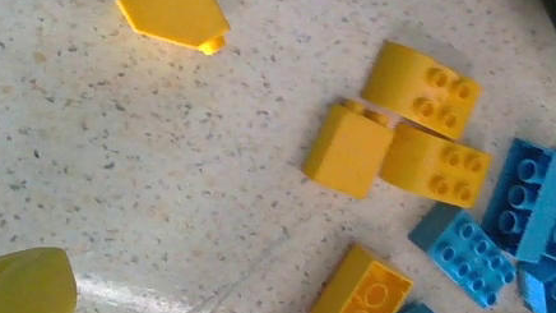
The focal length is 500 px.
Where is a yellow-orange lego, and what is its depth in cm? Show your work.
Location: (408, 83)
Opposite edges: (409, 118), (435, 61)
Apparent span = √((435 − 409)² + (118 − 61)²) = 63 px
True span ≈ 3.0 cm
Distance from the camera = focal length × true span ÷ apparent span = 500 × 3.0 ÷ 63 = 23.8 cm
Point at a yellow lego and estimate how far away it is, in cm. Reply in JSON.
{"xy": [364, 294], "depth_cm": 25.1}
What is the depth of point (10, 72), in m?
0.19
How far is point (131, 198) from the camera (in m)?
0.22
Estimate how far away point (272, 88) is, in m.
0.23
